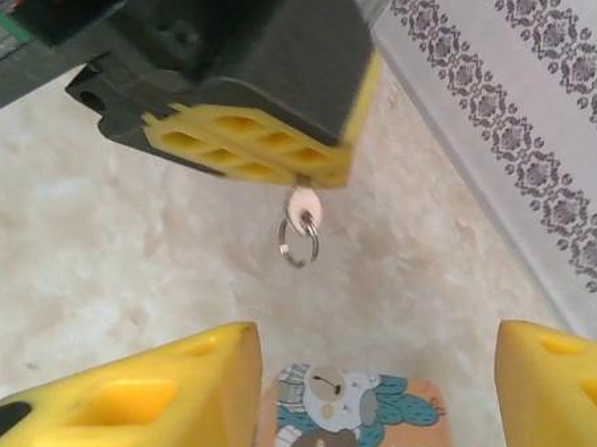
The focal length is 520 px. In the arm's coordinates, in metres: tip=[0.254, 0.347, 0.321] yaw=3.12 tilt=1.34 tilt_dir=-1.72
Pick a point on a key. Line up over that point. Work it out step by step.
Key: at (302, 210)
Where the gripper would land: below the picture
Offset right in the picture ≈ -0.008 m
Offset up in the picture ≈ 0.054 m
Picture right, in the arm's axes = (cos(yaw), sin(yaw)) = (cos(3.12), sin(3.12)) = (-1.000, 0.022)
Picture up, in the arm's axes = (-sin(yaw), cos(yaw)) = (-0.022, -1.000)
Move = offset right × picture right + offset up × picture up = -0.008 × (-1.000, 0.022) + 0.054 × (-0.022, -1.000) = (0.007, -0.054) m
Goal = tip + move = (0.254, 0.347) + (0.007, -0.054) = (0.261, 0.293) m
Distance to move = √(0.007² + (-0.054)²) = 0.054 m
Lined up before the move (within 0.02 m)? 0.054 ≥ 0.02, so no
